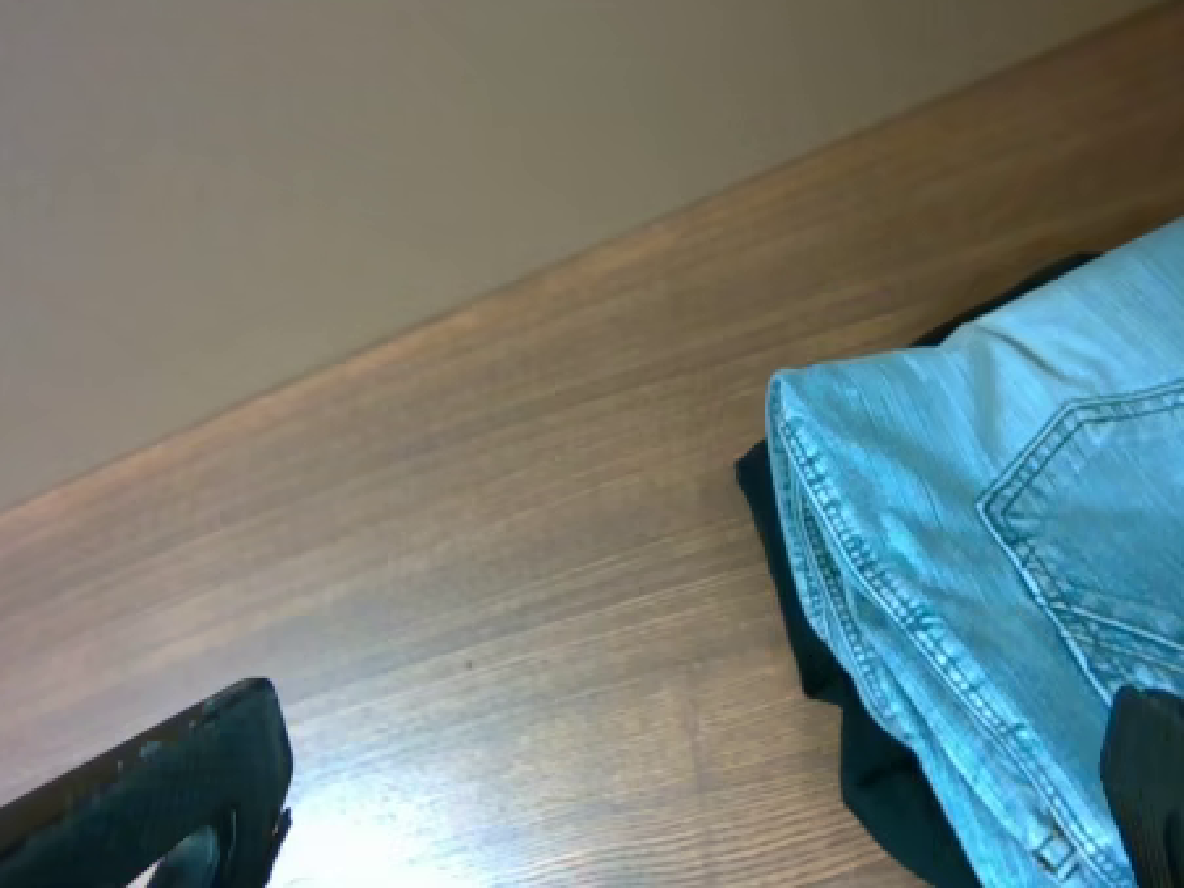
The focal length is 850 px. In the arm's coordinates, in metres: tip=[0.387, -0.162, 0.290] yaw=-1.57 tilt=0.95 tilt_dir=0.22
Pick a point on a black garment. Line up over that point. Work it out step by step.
Black garment: at (894, 758)
Spot straight below the gripper: (918, 824)
Error right in the image ~ -0.006 m
Error up in the image ~ 0.023 m
Image right, in the arm's axes = (cos(yaw), sin(yaw)) = (cos(-1.57), sin(-1.57)) = (0.001, -1.000)
Image up, in the arm's axes = (-sin(yaw), cos(yaw)) = (1.000, 0.001)
Move = error right * image right + error up * image up = -0.006 * (0.001, -1.000) + 0.023 * (1.000, 0.001) = (0.023, 0.006) m
Target = tip + move = (0.387, -0.162) + (0.023, 0.006) = (0.410, -0.156) m
Distance to move = sqrt(0.023**2 + 0.006**2) = 0.024 m
Lined up to begin with (within 0.02 m)? 0.024 >= 0.02, so no
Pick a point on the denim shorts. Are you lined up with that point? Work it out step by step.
Denim shorts: at (1143, 548)
Spot straight below the gripper: (918, 824)
Error right in the image ~ 0.093 m
Error up in the image ~ 0.092 m
Image right, in the arm's axes = (cos(yaw), sin(yaw)) = (cos(-1.57), sin(-1.57)) = (0.001, -1.000)
Image up, in the arm's axes = (-sin(yaw), cos(yaw)) = (1.000, 0.001)
Move = error right * image right + error up * image up = 0.093 * (0.001, -1.000) + 0.092 * (1.000, 0.001) = (0.092, -0.093) m
Target = tip + move = (0.387, -0.162) + (0.092, -0.093) = (0.479, -0.255) m
Distance to move = sqrt(0.092**2 + (-0.093)**2) = 0.131 m
Lined up (within 0.02 m)? 0.131 >= 0.02, so no
